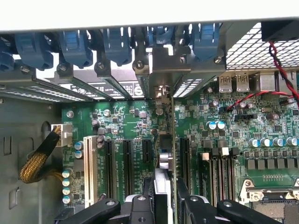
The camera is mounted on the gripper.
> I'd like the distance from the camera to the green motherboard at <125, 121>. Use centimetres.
Somewhere near 21 centimetres.
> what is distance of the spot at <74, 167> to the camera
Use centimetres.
Around 20 centimetres.
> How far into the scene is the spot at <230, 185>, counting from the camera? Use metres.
0.20 metres or so.
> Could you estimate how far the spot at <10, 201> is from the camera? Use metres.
Around 0.14 metres.
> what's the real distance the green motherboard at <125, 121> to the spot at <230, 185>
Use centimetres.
Close to 13 centimetres.
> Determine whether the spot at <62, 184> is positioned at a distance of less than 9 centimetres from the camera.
No
